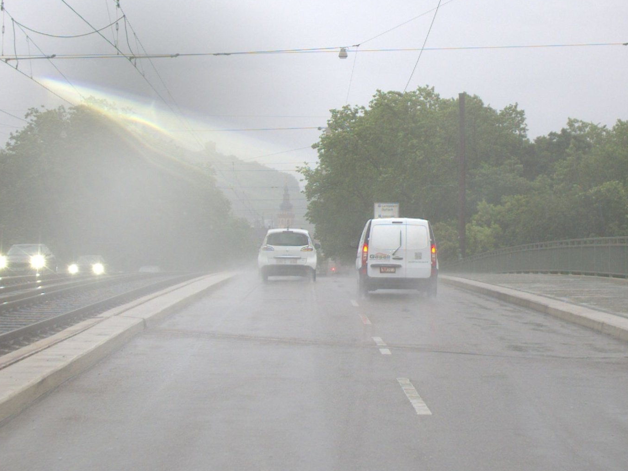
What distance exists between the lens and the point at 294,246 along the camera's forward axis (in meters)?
47.5

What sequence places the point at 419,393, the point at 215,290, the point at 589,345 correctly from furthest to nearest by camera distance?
the point at 215,290 → the point at 589,345 → the point at 419,393

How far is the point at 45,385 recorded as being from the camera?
1340cm

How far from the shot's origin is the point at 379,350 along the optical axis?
1937 centimetres

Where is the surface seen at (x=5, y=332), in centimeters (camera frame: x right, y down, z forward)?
(-435, 136, 2233)

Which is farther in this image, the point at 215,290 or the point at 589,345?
the point at 215,290

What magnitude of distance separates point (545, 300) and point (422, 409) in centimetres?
1769

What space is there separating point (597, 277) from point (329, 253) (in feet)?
30.6

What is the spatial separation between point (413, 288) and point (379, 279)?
90 cm

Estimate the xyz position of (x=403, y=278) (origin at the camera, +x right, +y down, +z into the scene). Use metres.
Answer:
(1.94, 0.92, 34.05)

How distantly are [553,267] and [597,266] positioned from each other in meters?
9.47

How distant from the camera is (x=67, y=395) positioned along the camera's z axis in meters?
14.1

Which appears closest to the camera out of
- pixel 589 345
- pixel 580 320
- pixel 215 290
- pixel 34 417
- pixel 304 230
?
pixel 34 417

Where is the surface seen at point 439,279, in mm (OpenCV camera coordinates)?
(2720, 944, 34110)

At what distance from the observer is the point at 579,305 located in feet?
92.2

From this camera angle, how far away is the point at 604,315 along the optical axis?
24.7m

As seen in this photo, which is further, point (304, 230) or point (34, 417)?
point (304, 230)

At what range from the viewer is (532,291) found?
114 feet

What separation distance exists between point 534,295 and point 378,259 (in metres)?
3.59

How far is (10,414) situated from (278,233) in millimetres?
36061

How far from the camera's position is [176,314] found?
25.0 meters

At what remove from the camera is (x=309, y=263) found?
4759 cm

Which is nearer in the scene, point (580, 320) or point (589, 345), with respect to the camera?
point (589, 345)
